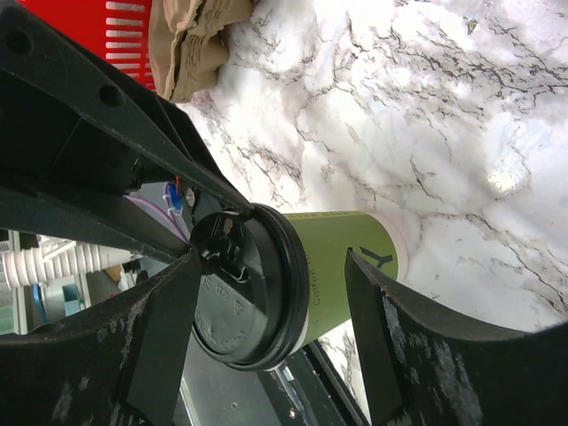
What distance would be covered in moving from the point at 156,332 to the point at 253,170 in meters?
0.306

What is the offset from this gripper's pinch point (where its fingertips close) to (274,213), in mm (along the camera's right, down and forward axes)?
(0, -20, 31)

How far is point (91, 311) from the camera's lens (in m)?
0.087

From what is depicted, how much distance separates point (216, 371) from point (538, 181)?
564 millimetres

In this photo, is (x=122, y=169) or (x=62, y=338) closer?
(x=62, y=338)

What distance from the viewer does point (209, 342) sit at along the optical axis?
188 millimetres

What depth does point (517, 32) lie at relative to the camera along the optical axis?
16.4cm

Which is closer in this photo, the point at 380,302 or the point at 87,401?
the point at 87,401

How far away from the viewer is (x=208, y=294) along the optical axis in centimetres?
19.0

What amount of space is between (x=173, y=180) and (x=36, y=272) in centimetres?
48.9

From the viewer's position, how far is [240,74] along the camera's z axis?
1.267 ft

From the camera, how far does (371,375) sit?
106 millimetres

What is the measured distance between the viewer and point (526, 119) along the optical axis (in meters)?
0.166

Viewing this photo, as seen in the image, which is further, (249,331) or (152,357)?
(249,331)

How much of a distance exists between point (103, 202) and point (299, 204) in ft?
0.617

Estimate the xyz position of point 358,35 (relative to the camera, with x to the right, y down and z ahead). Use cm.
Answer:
(5.0, -12.6, 24.3)

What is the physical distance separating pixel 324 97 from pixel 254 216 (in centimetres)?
14.9

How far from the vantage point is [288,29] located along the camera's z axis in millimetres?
305

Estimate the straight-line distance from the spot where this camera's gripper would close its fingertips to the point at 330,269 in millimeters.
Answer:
39

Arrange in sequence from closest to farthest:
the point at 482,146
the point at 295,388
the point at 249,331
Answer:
the point at 249,331 → the point at 482,146 → the point at 295,388

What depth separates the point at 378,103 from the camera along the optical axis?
237 millimetres

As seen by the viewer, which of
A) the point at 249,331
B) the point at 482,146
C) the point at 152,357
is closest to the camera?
the point at 152,357

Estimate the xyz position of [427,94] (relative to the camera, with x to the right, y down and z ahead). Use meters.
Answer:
(0.084, -0.072, 0.207)

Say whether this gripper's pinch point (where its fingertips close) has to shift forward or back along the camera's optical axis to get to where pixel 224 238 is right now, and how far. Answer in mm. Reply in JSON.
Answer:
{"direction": "forward", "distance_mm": 33}

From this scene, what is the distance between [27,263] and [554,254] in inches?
38.34

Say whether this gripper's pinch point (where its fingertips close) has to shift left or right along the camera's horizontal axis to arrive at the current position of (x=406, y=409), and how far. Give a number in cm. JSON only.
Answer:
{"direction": "right", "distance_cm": 3.2}

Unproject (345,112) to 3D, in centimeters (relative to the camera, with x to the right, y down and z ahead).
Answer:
(4.5, -7.8, 26.3)
